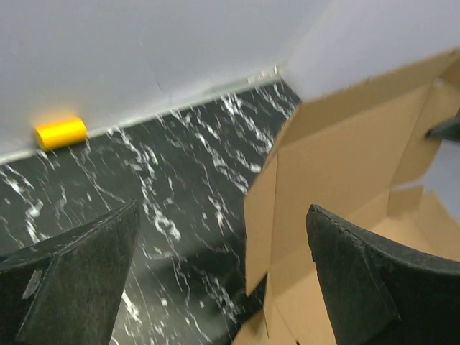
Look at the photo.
Prompt: Estimate the yellow cylinder at column 58, row 134's real width, not how big it looks in the image. Measure in mm. Answer in JSON.
Response: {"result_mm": 34}

Prompt: Which object has the greater depth, the cardboard at column 347, row 154 or the yellow cylinder at column 58, row 134? Answer in JSON.
Response: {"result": "yellow cylinder"}

Prompt: How distant is the yellow cylinder at column 58, row 134 from the cardboard at column 347, row 154, in mm? Answer in JSON.
Response: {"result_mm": 367}

